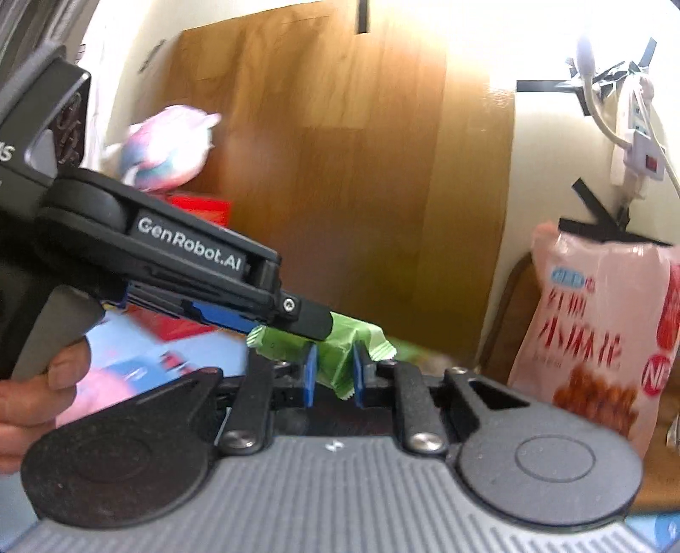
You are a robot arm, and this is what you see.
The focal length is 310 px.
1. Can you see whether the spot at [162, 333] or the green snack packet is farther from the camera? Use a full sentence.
In this photo, of the spot at [162, 333] and the green snack packet, the more distant one is the spot at [162, 333].
